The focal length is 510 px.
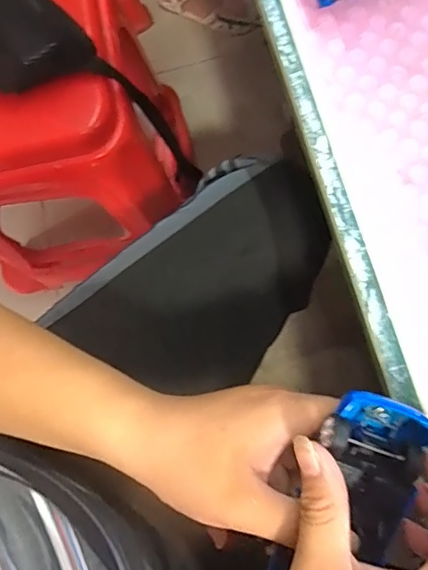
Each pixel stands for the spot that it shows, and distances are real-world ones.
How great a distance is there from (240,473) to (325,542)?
0.052 meters

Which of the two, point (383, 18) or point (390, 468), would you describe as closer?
point (390, 468)

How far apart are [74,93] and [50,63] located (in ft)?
0.144

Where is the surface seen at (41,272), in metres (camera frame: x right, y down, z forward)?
(-0.316, -0.025, 0.942)

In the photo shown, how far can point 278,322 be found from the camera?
0.527 m

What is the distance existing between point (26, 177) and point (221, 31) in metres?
0.816

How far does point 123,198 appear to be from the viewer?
28.72 inches

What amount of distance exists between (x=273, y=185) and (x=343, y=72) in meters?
0.150

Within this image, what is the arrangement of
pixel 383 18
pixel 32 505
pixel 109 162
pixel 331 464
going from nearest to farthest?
pixel 331 464 < pixel 32 505 < pixel 383 18 < pixel 109 162

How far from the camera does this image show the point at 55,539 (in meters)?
0.310

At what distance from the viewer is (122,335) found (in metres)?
0.436

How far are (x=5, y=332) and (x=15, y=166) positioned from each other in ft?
1.207

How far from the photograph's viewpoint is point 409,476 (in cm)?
26.3

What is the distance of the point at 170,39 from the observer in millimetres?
1267

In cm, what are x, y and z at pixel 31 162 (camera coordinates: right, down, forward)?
(-22.6, -15.3, 62.8)

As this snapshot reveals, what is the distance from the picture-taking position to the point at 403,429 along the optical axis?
0.904 feet

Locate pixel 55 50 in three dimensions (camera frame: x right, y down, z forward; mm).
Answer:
(-182, -269, 573)

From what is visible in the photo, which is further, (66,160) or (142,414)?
(66,160)

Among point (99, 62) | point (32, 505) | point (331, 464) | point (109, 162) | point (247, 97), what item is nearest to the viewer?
point (331, 464)

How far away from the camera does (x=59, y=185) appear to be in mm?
680

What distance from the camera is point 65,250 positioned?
945mm

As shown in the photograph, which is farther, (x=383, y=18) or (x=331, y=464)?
(x=383, y=18)

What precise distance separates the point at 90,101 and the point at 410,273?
43.4cm
